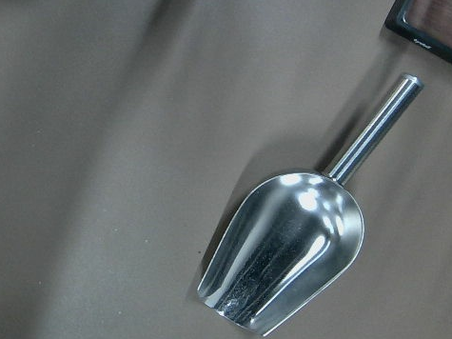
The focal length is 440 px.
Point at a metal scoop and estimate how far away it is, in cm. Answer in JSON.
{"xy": [294, 233], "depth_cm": 35.2}
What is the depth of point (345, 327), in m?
0.385
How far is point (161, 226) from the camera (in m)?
0.368
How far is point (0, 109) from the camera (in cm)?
35.2
